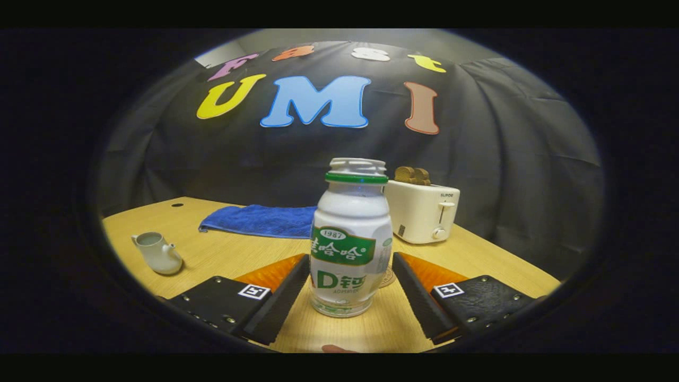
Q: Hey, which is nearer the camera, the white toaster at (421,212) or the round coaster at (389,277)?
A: I'd say the round coaster.
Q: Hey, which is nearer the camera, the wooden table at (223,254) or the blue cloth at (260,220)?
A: I'd say the wooden table.
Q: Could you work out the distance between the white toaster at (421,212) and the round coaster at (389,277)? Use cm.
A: Best guess: 16.5 cm.
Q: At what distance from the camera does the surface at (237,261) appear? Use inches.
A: The surface at (237,261) sits about 7.8 in away.
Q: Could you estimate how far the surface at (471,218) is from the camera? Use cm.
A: Depth: 49.8 cm.
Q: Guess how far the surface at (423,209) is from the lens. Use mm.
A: Roughly 296 mm.
